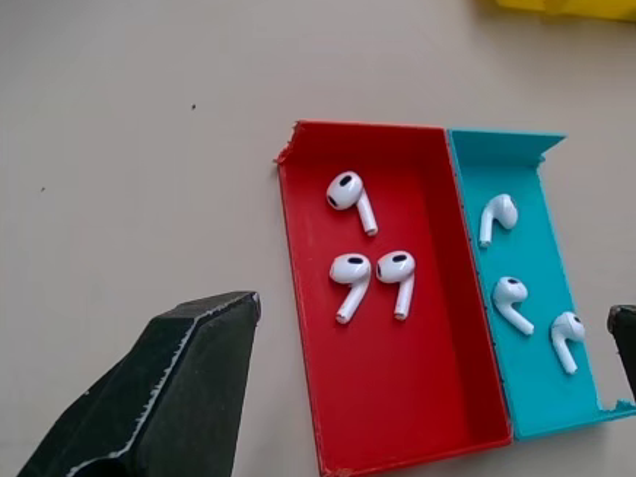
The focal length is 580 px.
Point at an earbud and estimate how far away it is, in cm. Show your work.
Position in the image: (511, 292)
Endpoints: (506, 277), (515, 327)
Size in pixels = sqrt((515 - 506)^2 + (327 - 277)^2) = 51 px
Actual size ≈ 2.5 cm
Depth = focal length * actual size / size in pixels = 580 * 2.5 / 51 = 28.4 cm
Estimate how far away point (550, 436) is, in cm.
27.3
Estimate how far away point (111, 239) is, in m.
0.231
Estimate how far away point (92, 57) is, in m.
0.253
